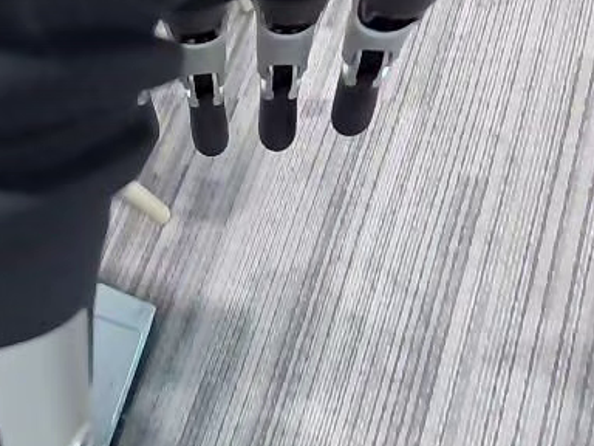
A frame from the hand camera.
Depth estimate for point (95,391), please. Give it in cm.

42 cm.

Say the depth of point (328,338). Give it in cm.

45 cm.

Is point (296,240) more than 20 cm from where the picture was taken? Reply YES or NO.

YES.

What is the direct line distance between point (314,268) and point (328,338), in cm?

7 cm.

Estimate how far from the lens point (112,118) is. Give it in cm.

6 cm.

